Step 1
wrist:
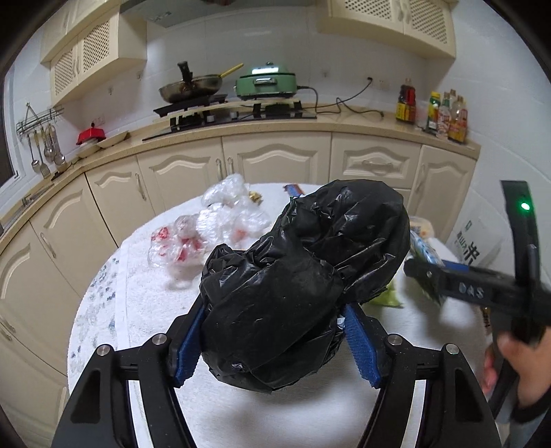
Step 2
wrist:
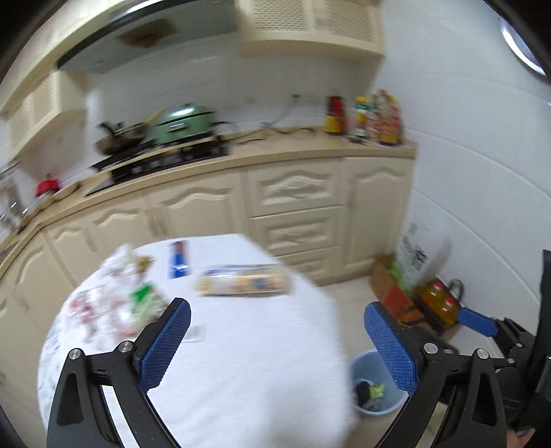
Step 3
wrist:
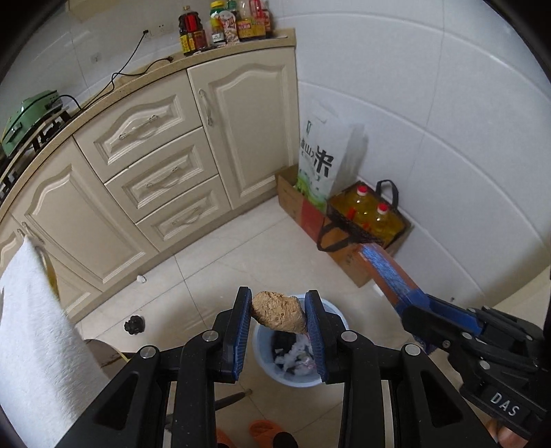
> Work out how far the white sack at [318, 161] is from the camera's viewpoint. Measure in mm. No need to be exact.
724
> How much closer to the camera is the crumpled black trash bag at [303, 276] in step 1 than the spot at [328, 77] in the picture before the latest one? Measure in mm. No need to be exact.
934
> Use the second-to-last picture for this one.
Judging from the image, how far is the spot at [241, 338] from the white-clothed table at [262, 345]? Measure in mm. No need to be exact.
26
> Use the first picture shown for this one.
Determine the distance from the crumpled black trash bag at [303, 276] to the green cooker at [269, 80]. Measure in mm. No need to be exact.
753
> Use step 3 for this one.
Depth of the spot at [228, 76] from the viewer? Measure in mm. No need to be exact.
545
